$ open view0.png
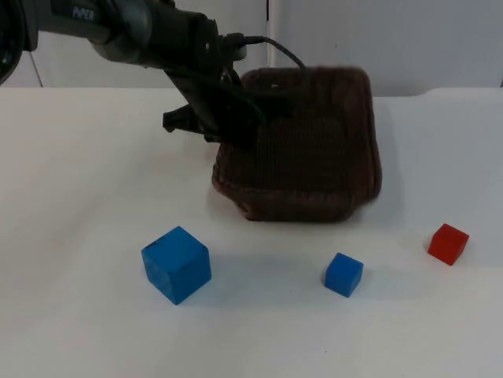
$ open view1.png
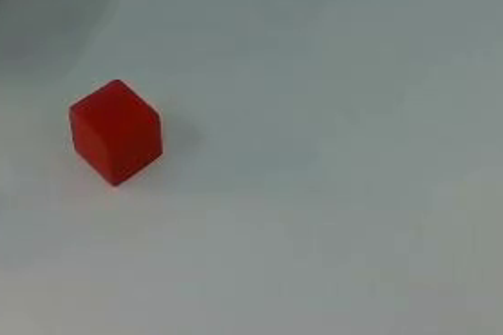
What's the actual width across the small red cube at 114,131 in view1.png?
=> It's about 4.3 centimetres across.
